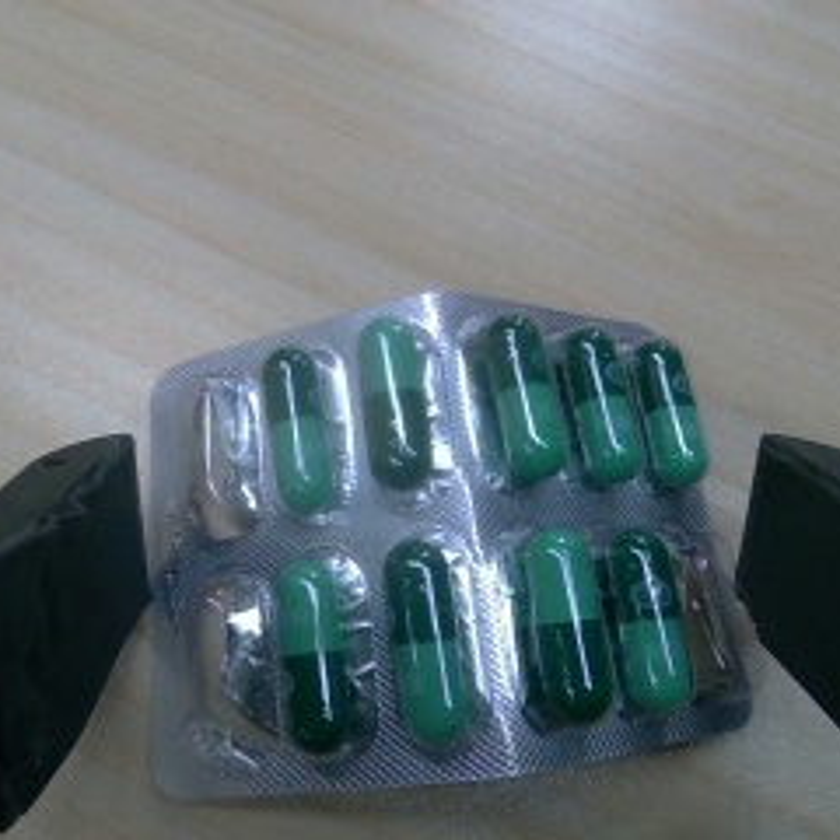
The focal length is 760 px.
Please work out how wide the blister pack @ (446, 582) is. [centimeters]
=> Approx. 7.0 cm
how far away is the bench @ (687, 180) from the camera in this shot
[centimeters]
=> Approx. 12.9 cm
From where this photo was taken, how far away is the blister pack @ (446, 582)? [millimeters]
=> Approx. 86 mm
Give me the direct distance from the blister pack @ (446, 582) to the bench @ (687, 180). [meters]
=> Approx. 0.087 m
